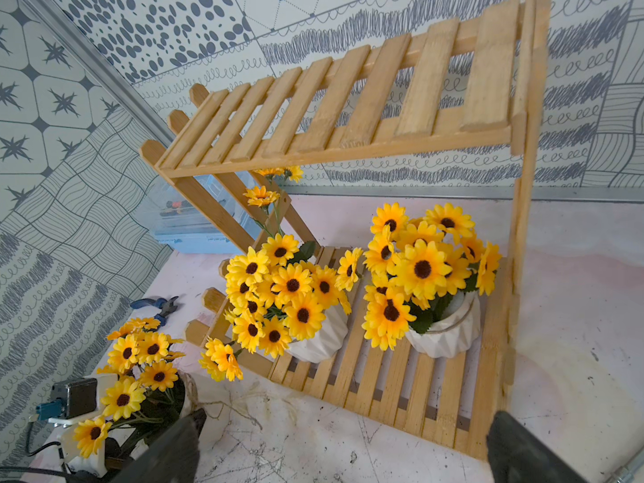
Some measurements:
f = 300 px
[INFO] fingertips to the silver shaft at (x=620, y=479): 29.5 centimetres.
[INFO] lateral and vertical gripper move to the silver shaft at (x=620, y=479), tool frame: Right: 22.8 centimetres and down: 16.8 centimetres.
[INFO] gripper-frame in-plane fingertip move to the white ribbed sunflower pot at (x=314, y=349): Left: 3.2 centimetres and down: 16.4 centimetres.
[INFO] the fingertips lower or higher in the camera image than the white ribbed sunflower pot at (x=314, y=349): Lower.
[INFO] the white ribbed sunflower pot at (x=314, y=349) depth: 36.4 centimetres.
